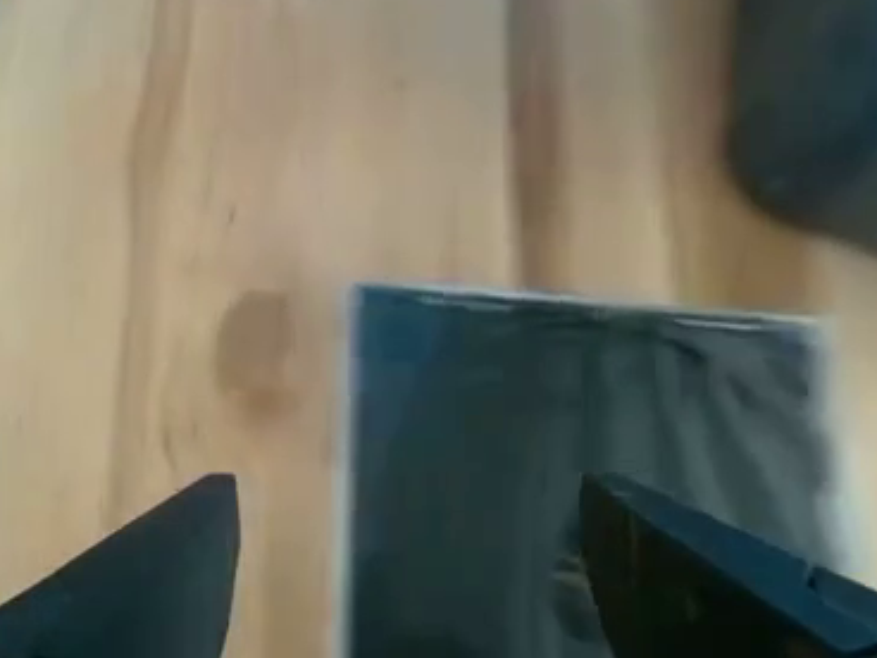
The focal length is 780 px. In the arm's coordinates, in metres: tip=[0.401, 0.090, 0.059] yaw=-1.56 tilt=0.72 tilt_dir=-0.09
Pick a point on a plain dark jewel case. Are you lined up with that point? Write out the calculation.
Plain dark jewel case: at (475, 511)
Where the gripper would land if it went straight down: (368, 556)
Offset right in the picture ≈ 0.024 m
Offset up in the picture ≈ 0.010 m
Picture right, in the arm's axes = (cos(yaw), sin(yaw)) = (cos(-1.56), sin(-1.56)) = (0.011, -1.000)
Picture up, in the arm's axes = (-sin(yaw), cos(yaw)) = (1.000, 0.011)
Move = offset right * picture right + offset up * picture up = 0.024 * (0.011, -1.000) + 0.010 * (1.000, 0.011) = (0.010, -0.024) m
New position = tip + move = (0.401, 0.090) + (0.010, -0.024) = (0.411, 0.066) m
Distance to move = sqrt(0.010^2 + (-0.024)^2) = 0.026 m
Lined up (within 0.02 m)? 0.026 >= 0.02, so no
